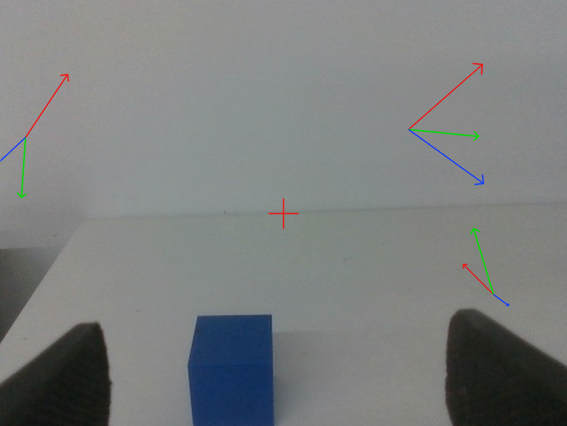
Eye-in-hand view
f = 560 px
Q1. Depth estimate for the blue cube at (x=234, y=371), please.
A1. 31.9 centimetres

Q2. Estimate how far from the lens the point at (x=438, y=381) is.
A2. 38.8 centimetres

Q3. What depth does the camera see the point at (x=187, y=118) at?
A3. 59.8 centimetres

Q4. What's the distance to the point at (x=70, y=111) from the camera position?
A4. 58.7 centimetres

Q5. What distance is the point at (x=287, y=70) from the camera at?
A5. 58.5 centimetres

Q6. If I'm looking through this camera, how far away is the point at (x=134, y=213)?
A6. 63.9 centimetres

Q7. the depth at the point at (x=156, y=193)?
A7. 63.0 centimetres

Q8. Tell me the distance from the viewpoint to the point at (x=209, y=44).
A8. 56.9 centimetres

